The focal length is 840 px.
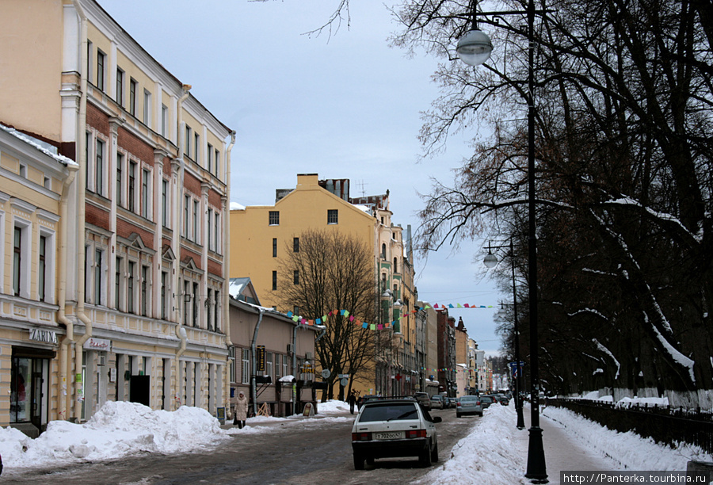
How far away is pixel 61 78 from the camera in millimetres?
25891

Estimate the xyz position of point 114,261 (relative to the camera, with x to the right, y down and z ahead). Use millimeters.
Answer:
(-8382, 645, 29156)

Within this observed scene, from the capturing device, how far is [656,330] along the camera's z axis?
68.3 ft

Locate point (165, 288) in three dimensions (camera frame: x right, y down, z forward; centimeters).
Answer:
(-786, 187, 3459)

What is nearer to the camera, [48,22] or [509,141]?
[509,141]

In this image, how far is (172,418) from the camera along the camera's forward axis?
1054 inches

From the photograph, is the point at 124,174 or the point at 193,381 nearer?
the point at 124,174

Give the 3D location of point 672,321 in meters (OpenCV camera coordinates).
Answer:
(12.11, 3.02, 32.22)

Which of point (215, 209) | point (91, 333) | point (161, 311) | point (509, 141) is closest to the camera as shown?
point (509, 141)

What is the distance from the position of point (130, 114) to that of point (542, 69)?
17.8m

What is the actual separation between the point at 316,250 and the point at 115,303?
116 ft

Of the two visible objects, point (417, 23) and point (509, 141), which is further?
point (509, 141)

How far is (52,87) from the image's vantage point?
25938 mm

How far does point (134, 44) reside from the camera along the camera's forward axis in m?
31.1

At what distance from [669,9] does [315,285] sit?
52.0m

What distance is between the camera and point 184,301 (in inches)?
1438

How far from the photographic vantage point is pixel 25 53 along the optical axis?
26.2 meters

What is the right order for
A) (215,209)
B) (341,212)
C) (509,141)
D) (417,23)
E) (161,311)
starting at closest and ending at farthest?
(417,23) → (509,141) → (161,311) → (215,209) → (341,212)

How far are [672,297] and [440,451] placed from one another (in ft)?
24.6

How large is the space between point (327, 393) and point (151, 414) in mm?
42010

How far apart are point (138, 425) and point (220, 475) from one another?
8393 mm

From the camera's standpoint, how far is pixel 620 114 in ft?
52.1

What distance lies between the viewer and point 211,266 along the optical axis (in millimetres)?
40781
